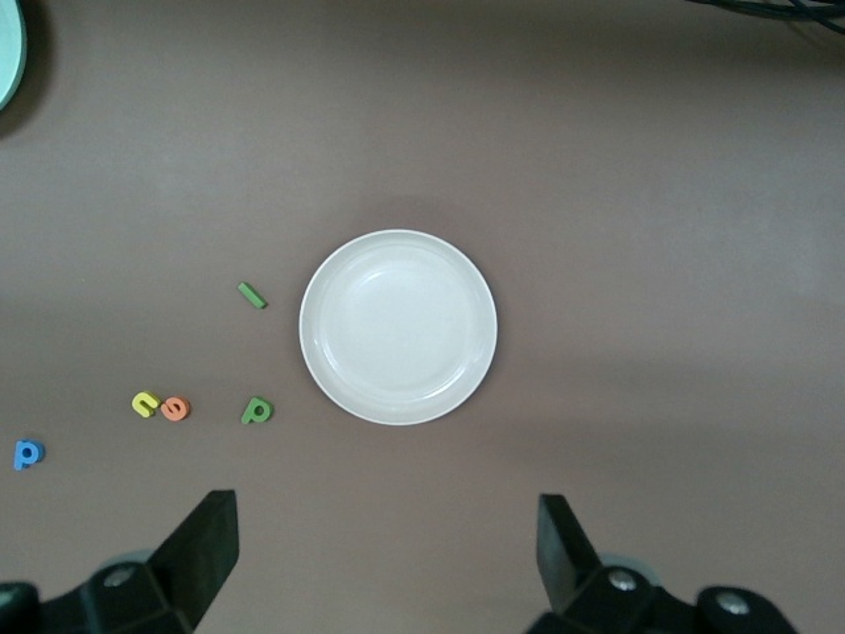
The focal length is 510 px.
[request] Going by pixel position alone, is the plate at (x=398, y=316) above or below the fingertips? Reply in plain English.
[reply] The plate at (x=398, y=316) appears above the fingertips in the image.
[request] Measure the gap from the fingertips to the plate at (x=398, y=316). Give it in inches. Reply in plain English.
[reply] Straight-line range from the fingertips to the plate at (x=398, y=316): 14.7 in.
